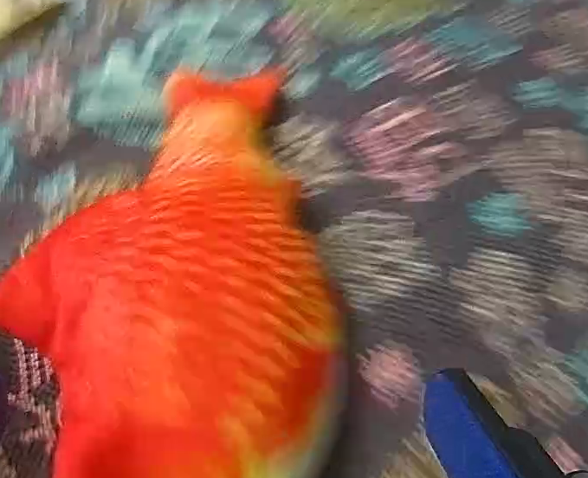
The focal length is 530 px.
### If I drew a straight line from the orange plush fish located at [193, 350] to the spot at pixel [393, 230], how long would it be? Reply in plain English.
The segment joining the orange plush fish located at [193, 350] and the spot at pixel [393, 230] has a length of 10.1 centimetres.

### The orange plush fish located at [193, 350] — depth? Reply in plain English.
The estimated depth of the orange plush fish located at [193, 350] from the camera is 13.6 centimetres.

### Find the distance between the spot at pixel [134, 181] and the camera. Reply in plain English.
The spot at pixel [134, 181] sits 23.6 centimetres from the camera.

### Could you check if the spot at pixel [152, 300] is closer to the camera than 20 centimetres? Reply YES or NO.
YES

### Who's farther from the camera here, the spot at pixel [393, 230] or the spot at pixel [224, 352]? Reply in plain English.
As for the spot at pixel [393, 230] and the spot at pixel [224, 352], the farther away is the spot at pixel [393, 230].

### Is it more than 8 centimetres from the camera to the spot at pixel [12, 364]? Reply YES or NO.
YES

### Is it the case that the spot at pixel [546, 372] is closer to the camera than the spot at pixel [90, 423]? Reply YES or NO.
NO

